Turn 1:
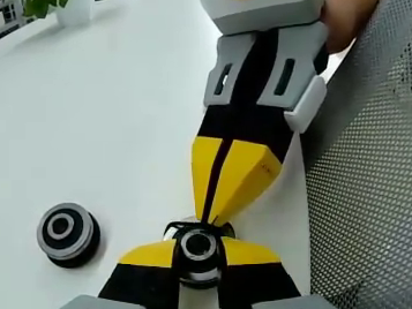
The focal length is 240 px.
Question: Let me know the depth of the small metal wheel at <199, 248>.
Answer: 0.127 m

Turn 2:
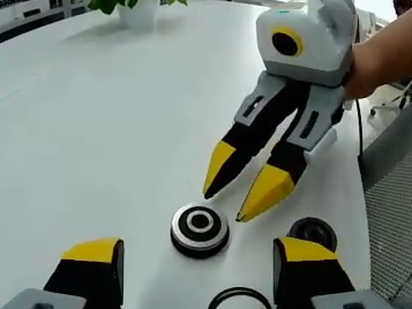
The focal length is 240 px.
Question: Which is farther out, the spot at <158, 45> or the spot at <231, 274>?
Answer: The spot at <158, 45>

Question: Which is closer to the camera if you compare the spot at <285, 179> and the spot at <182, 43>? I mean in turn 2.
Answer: The spot at <285, 179>

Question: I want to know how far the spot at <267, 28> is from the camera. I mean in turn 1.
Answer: 0.143 m

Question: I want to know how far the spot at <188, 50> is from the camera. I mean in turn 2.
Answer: 0.536 m

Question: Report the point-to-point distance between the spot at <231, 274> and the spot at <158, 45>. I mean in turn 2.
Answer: 0.549 m

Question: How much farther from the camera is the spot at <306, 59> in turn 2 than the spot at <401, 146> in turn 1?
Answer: 0.035 m

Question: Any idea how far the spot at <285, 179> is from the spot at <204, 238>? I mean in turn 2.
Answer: 0.070 m

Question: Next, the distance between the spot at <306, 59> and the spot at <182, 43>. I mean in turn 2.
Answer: 0.487 m

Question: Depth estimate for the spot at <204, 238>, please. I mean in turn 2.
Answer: 0.167 m

